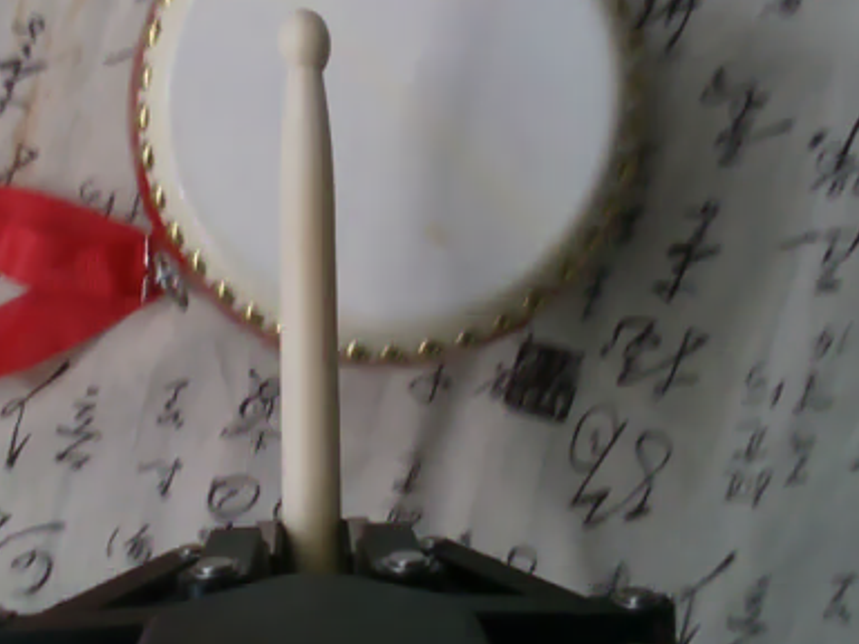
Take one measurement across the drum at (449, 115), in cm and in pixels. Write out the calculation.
Real span ≈ 16.0 cm
Endpoints: (135, 115), (634, 115)
Span in pixels = 634 − 135 = 499 px
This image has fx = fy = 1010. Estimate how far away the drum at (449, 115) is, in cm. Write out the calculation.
Depth = focal length × real span ÷ span in pixels = 1010 × 16.0 ÷ 499 = 32.4 cm
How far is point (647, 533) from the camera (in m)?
0.439
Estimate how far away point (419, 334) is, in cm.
32.7
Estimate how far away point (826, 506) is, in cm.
43.8
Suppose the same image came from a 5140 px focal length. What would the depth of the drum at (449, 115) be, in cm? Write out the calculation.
Depth = focal length × real span ÷ span in pixels = 5140 × 16.0 ÷ 499 = 164.8 cm
